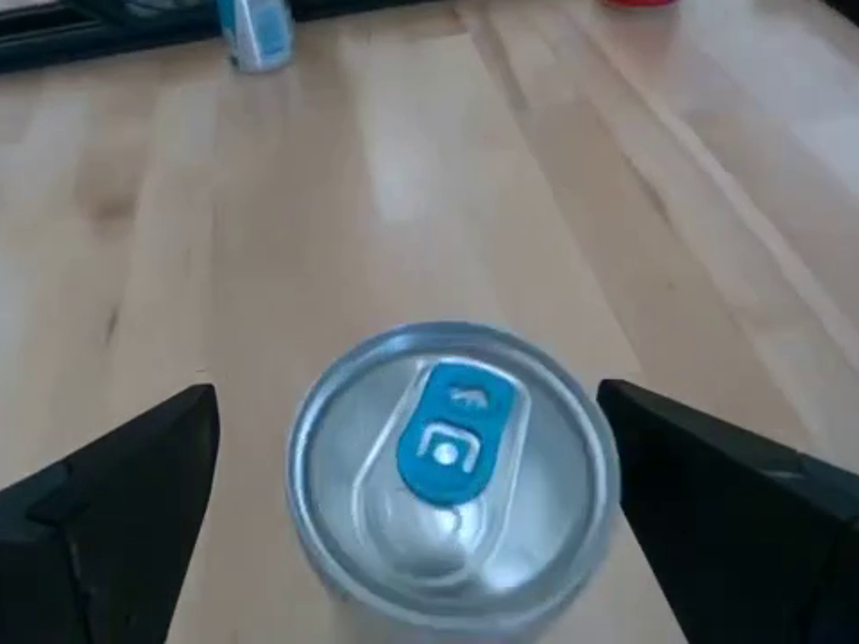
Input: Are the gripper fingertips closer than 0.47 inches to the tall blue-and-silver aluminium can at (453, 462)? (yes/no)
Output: No
